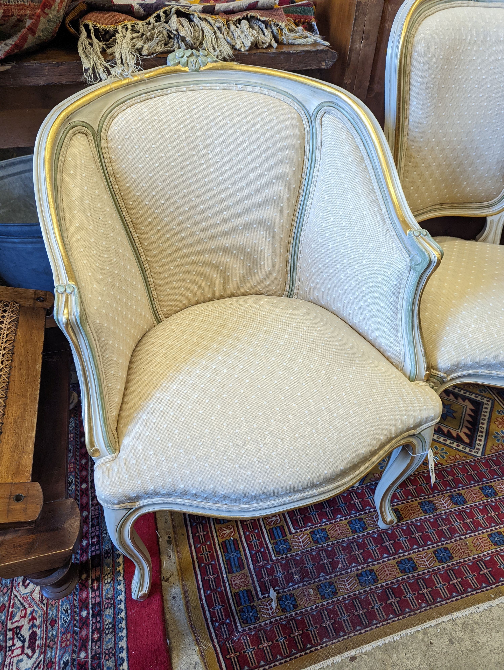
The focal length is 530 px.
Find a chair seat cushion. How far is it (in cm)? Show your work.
Position in the image: (255, 411)
Edges: (98, 461), (427, 386)
Apparent size = √((427 − 98)² + (461 − 386)²) = 337 px
Actual size ≈ 59.4 cm
Distance = focal length × actual size ÷ apparent size = 530 × 59.4 ÷ 337 = 93.4 cm
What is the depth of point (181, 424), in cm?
89.4
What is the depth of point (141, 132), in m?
0.985
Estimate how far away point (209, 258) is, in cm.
113.2
